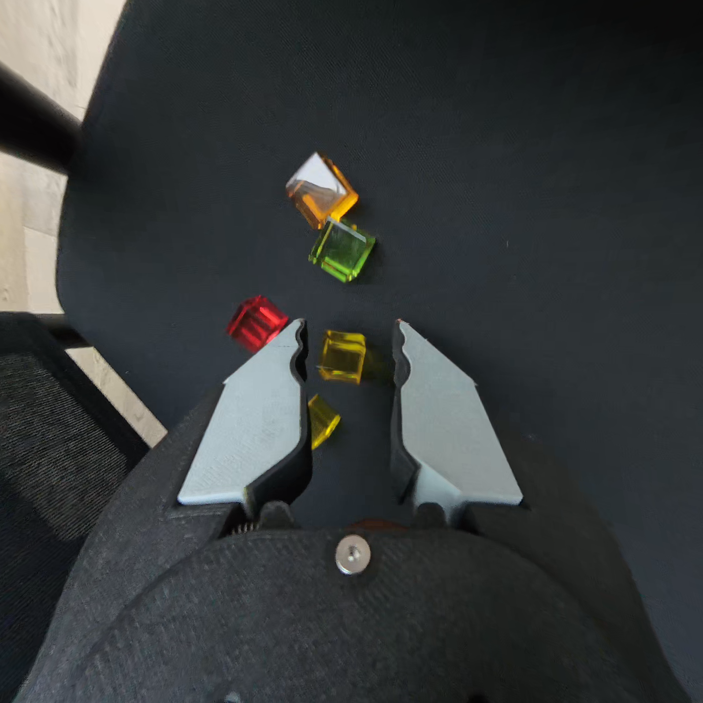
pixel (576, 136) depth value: 0.138 m.
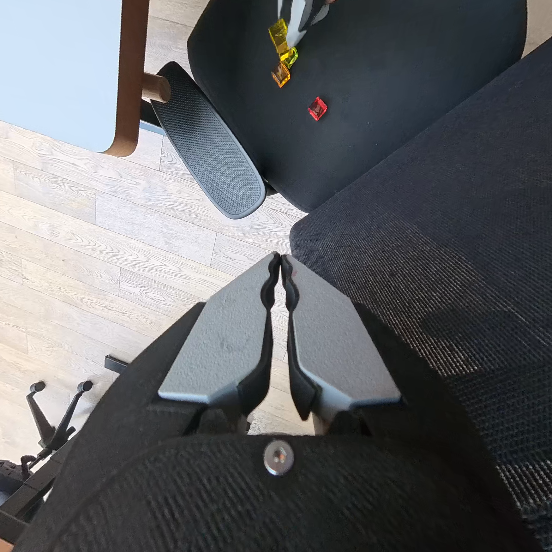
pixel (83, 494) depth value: 0.048 m.
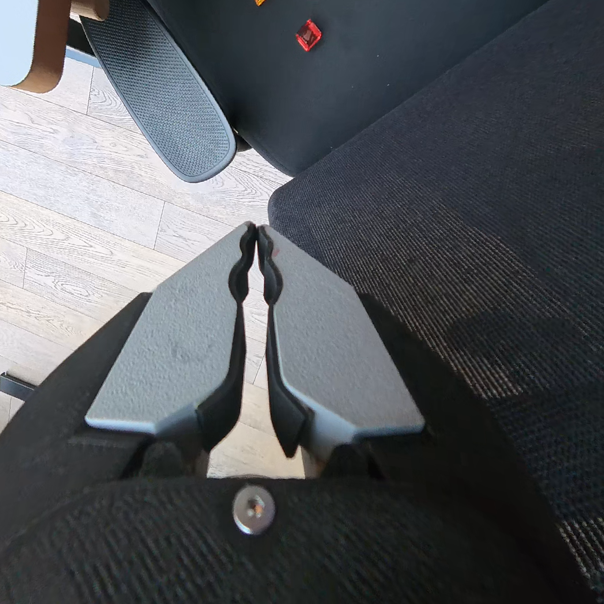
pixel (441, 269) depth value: 0.179 m.
